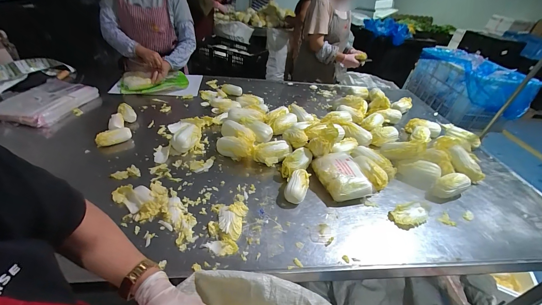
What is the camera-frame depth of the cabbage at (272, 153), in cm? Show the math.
Edges: (253, 158), (291, 149)
Real span across the view ≈ 14.6 cm
Span in pixels = √((291 − 253)² + (158 − 149)²) = 39 px
Focal length ≈ 240 px
Depth = focal length × real span ÷ span in pixels = 240 × 14.6 ÷ 39 = 89.8 cm
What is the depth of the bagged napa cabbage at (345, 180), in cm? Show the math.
Edges: (325, 154), (357, 198)
Real span across the view ≈ 18.3 cm
Span in pixels = √((357 − 325)² + (198 − 154)²) = 54 px
Depth = focal length × real span ÷ span in pixels = 240 × 18.3 ÷ 54 = 81.3 cm
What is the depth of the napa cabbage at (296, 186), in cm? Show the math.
Edges: (303, 169), (291, 203)
Real span across the view ≈ 11.5 cm
Span in pixels = √((303 − 291)² + (203 − 169)²) = 36 px
Depth = focal length × real span ÷ span in pixels = 240 × 11.5 ÷ 36 = 76.7 cm
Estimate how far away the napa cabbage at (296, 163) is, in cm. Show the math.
Edges: (280, 170), (312, 155)
Real span across the view ≈ 12.4 cm
Span in pixels = √((312 − 280)² + (170 − 155)²) = 35 px
Depth = focal length × real span ÷ span in pixels = 240 × 12.4 ÷ 35 = 85.0 cm
